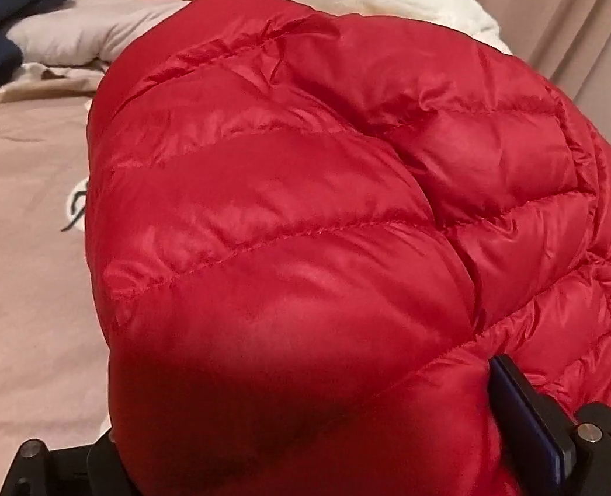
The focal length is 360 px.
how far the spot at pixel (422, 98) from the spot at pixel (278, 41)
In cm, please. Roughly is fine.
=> 5 centimeters
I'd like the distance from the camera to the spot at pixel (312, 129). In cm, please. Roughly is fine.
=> 10 centimeters
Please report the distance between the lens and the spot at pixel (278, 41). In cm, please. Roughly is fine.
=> 11 centimeters
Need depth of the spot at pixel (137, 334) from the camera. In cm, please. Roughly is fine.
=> 7 centimeters
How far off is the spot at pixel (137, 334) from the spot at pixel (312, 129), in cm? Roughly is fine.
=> 7 centimeters
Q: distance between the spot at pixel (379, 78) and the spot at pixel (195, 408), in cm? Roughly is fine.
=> 10 centimeters
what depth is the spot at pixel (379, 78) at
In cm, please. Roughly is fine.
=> 10 centimeters
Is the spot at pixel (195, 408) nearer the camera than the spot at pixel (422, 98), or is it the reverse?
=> The spot at pixel (195, 408)
